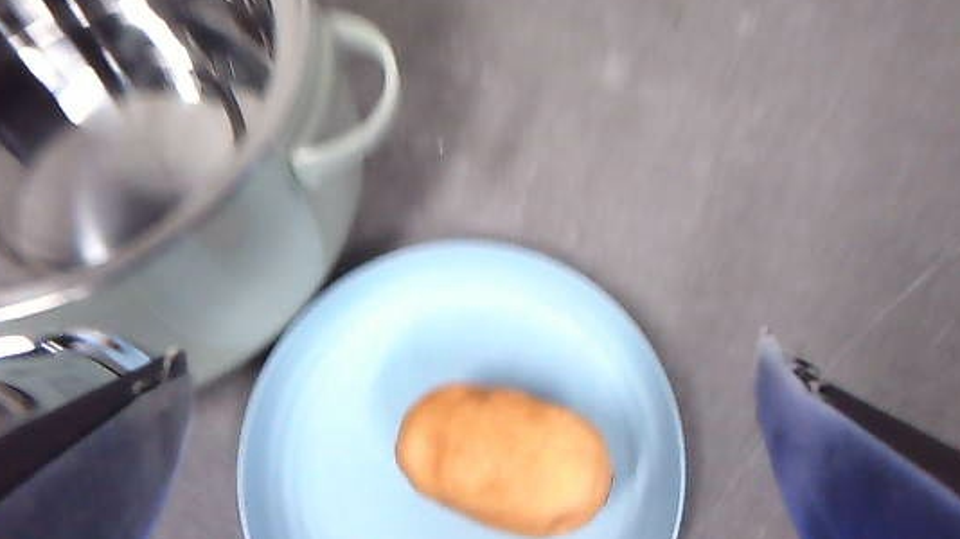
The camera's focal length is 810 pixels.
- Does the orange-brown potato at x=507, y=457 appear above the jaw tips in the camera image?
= no
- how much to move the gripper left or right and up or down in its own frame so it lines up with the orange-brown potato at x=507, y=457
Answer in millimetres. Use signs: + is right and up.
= 12, -139
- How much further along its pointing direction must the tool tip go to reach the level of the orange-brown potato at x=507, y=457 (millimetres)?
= 158
